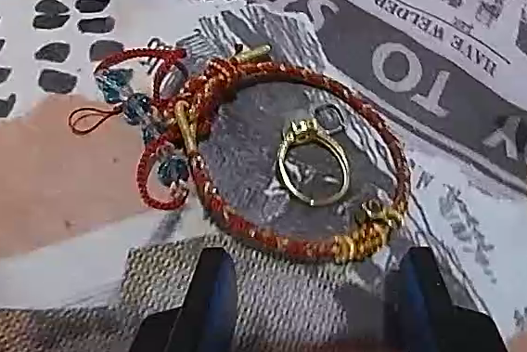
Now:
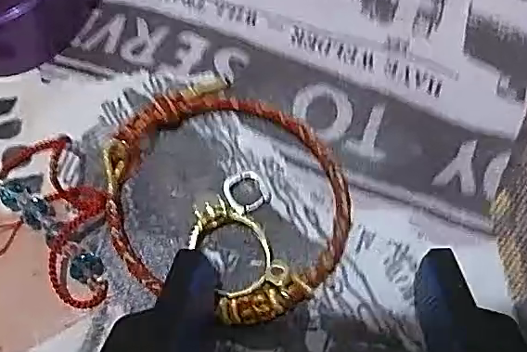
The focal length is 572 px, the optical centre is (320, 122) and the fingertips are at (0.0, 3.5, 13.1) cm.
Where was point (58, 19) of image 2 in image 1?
out of view
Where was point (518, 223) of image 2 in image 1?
out of view
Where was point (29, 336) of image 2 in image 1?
[101, 217]
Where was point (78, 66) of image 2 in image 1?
out of view
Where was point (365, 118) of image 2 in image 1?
[432, 79]
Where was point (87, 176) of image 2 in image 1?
[185, 82]
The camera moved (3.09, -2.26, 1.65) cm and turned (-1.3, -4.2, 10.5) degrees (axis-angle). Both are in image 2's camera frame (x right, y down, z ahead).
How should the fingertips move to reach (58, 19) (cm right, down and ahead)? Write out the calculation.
Same point in image 1: out of view, so can't triangulate
Estimated depth ≈ 15.5 cm
Right of the camera ≈ -7.7 cm
Down from the camera ≈ -3.1 cm
Offset = (right, down, depth) − fingertips = (-7.7, -3.1, 15.5) − (0.0, 3.5, 13.1) = (-7.7, -6.6, 2.4) cm
Between the fingers? no
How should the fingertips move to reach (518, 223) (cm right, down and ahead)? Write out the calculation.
Same point in image 1: out of view, so can't triangulate
Estimated depth ≈ 13.4 cm
Right of the camera ≈ 4.9 cm
Down from the camera ≈ 2.5 cm
Offset = (right, down, depth) − fingertips = (4.9, 2.5, 13.4) − (0.0, 3.5, 13.1) = (4.9, -1.0, 0.3) cm
Between the fingers? maybe
